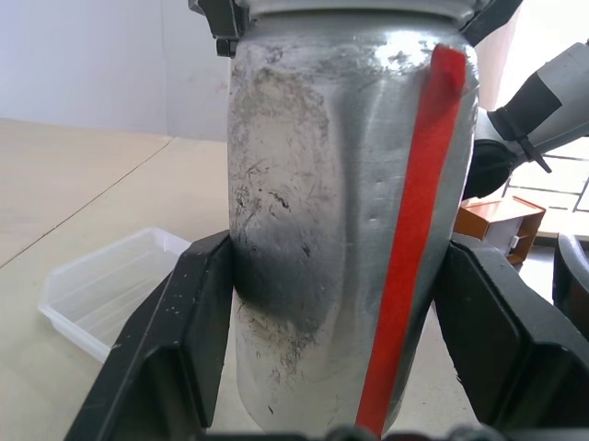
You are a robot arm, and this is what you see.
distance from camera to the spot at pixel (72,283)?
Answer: 22.6cm
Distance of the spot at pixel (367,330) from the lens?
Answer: 7.7cm
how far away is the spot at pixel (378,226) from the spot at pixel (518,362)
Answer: 3.3cm
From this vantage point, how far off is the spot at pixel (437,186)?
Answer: 6.7cm
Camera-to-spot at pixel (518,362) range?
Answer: 6.1cm
